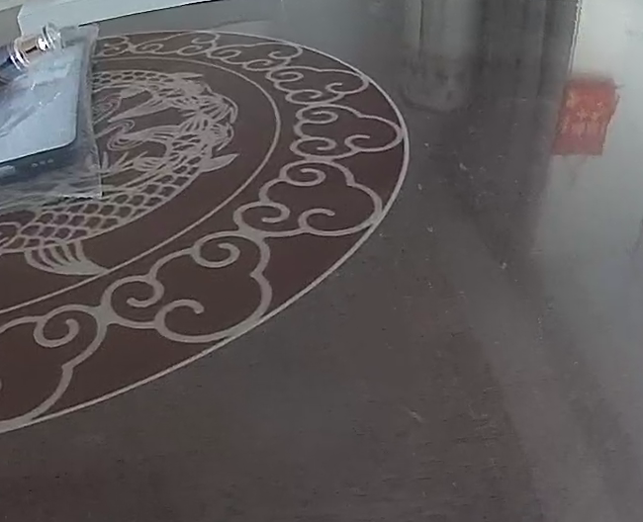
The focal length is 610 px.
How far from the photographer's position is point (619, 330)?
0.587ft

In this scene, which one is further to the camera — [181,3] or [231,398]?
[181,3]

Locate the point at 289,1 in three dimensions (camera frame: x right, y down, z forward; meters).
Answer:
(-0.018, -0.202, 0.442)

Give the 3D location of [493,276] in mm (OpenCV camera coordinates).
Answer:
(56, 3, 195)

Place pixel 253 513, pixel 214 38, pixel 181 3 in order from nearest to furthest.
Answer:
pixel 253 513
pixel 214 38
pixel 181 3

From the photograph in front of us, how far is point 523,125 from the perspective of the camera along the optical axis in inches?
11.19

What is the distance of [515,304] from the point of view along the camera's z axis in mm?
185

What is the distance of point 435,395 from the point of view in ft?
0.52

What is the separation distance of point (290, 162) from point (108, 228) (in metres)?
0.08

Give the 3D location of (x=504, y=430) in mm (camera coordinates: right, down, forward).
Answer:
(48, 42, 149)

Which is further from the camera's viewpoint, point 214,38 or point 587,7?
point 587,7

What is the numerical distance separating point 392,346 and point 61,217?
137 mm

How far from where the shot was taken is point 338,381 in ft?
0.53

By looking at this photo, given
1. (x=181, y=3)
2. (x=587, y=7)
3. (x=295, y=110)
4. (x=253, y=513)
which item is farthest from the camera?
(x=587, y=7)

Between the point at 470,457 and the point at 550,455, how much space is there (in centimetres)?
2.2

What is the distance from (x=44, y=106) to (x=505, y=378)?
0.813 ft

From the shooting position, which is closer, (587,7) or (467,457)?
(467,457)

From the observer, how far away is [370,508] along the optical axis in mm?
131

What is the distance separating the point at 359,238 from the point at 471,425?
0.263 ft

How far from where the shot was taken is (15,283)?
0.631 ft

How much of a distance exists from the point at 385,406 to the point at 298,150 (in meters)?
0.13

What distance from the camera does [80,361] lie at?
164 millimetres

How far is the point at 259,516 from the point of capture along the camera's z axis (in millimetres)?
129
